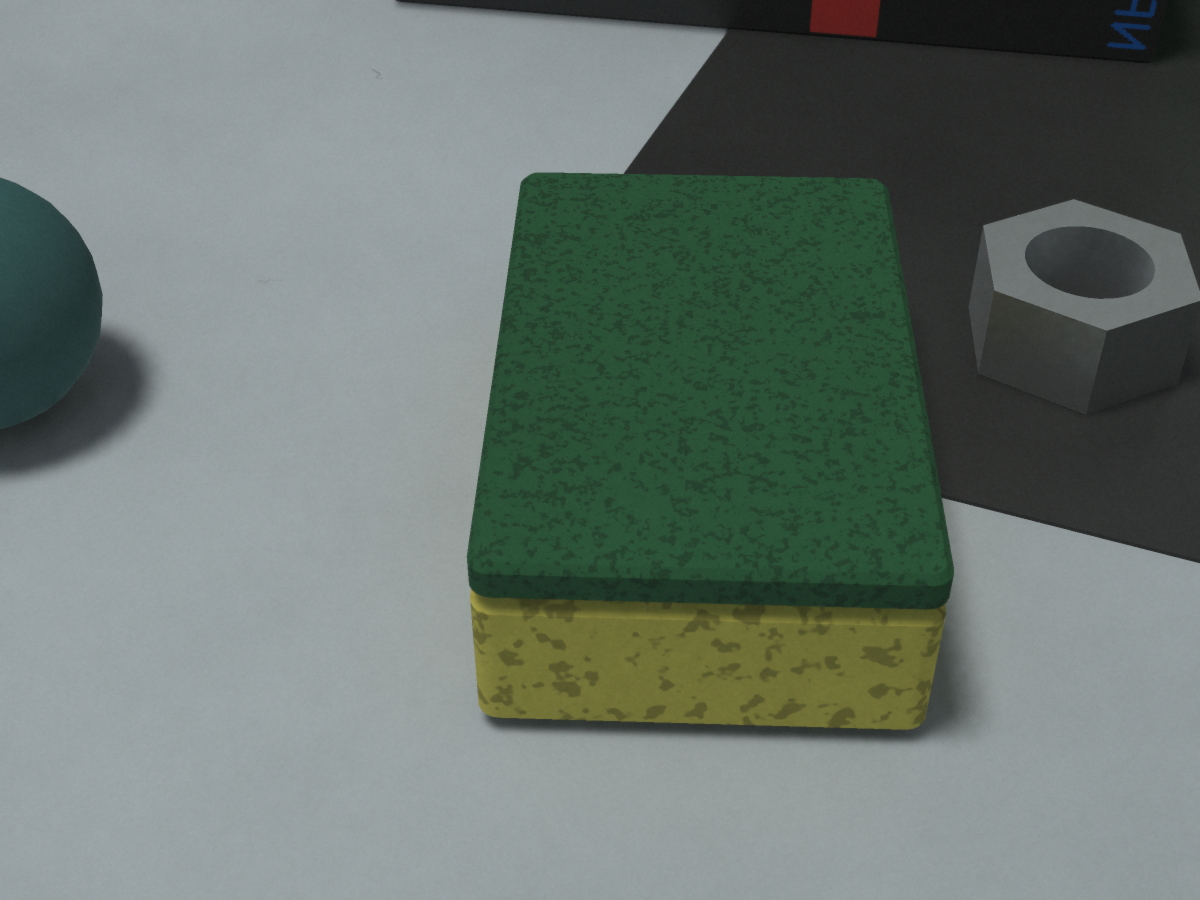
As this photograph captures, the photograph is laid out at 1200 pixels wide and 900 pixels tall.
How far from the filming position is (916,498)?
0.201 m

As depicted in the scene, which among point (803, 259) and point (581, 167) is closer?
point (803, 259)

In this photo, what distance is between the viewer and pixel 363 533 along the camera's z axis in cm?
24.0

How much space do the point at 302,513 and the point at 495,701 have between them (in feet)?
0.171

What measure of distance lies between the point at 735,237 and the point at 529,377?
0.045m

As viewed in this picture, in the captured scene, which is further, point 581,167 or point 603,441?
point 581,167

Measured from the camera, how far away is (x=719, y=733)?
211 millimetres

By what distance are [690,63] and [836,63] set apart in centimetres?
3.1

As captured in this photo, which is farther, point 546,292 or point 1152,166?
point 1152,166

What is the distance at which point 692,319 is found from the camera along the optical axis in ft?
0.750

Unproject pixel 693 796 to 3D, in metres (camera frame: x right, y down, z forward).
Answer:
(0.012, 0.043, 0.204)

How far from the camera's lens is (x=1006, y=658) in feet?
0.725

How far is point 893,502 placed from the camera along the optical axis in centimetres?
20.0

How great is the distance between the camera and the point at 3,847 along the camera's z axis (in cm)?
19.8

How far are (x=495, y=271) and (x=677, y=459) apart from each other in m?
0.094

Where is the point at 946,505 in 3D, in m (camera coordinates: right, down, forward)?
(0.052, 0.008, 0.244)

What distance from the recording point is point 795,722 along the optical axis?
0.683 feet

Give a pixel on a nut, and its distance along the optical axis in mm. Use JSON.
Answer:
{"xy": [1079, 332], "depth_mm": 250}
